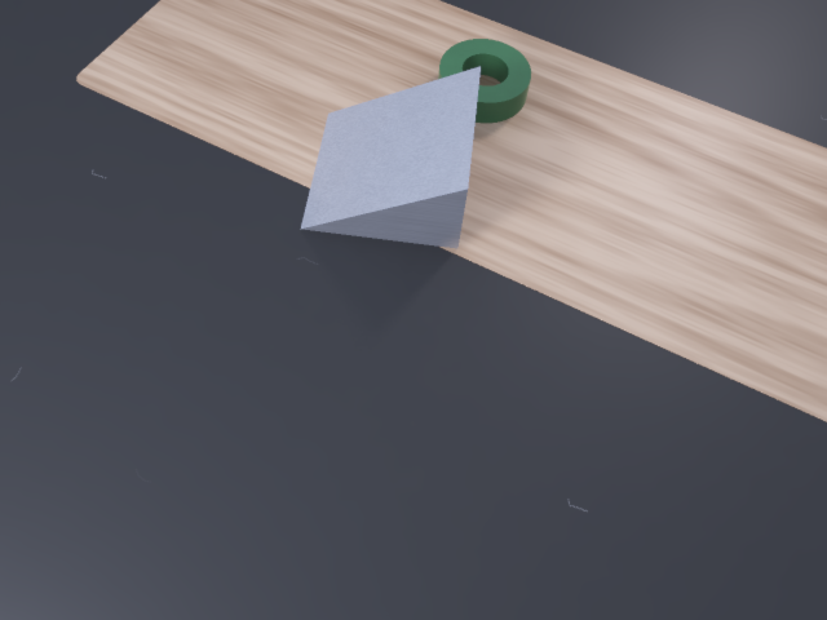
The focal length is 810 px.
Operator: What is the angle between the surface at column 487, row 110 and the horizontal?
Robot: about 90°
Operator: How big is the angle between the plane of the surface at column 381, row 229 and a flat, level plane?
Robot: about 90°
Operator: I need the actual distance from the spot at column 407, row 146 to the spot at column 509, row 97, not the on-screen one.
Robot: about 9 centimetres
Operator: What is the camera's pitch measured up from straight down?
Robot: about 32°
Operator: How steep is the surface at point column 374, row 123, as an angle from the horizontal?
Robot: about 30°
